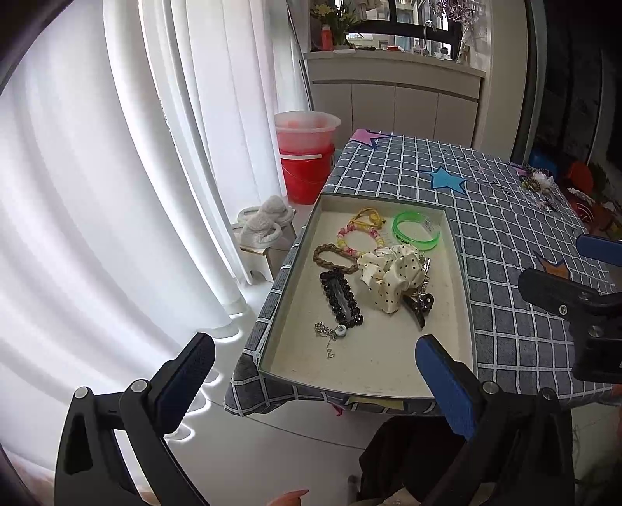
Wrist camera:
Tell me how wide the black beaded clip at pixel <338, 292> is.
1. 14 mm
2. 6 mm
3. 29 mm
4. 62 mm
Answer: 3
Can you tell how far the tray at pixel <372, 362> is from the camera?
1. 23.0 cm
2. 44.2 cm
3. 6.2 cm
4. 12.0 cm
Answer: 1
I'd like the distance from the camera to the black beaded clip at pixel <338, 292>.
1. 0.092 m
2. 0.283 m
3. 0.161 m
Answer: 2
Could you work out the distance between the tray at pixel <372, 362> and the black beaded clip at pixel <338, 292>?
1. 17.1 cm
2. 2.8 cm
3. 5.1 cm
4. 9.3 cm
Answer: 4
